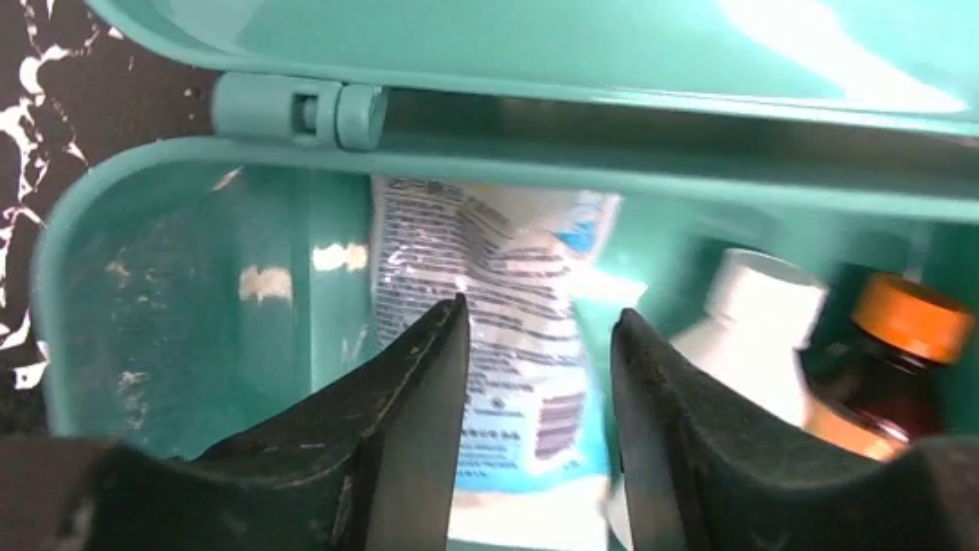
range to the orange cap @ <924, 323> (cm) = 20.6
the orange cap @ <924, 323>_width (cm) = 2.1
